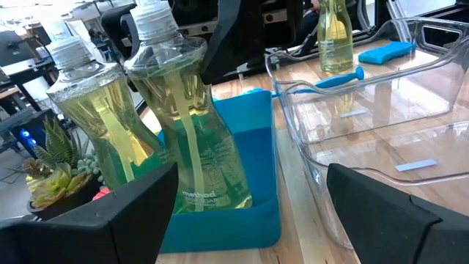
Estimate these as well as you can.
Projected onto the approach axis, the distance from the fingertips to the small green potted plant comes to 8 inches.
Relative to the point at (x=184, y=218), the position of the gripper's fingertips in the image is higher.
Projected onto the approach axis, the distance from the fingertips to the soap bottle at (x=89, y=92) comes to 4 inches.
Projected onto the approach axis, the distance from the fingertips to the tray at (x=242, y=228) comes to 3 inches.
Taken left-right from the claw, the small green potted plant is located 10 inches to the left.
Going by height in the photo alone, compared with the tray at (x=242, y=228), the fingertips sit higher.
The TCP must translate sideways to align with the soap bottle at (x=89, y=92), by 5 inches to the left.
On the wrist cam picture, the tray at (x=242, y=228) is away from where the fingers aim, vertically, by 4 inches down.
